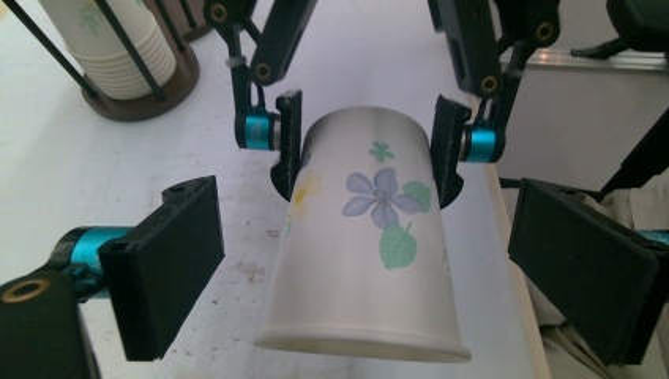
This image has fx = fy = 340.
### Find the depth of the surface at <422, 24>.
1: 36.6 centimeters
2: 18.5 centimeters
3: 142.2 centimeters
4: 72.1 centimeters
1

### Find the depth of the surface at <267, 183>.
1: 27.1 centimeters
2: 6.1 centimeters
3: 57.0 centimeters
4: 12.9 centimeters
1

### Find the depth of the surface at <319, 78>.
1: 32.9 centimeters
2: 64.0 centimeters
1

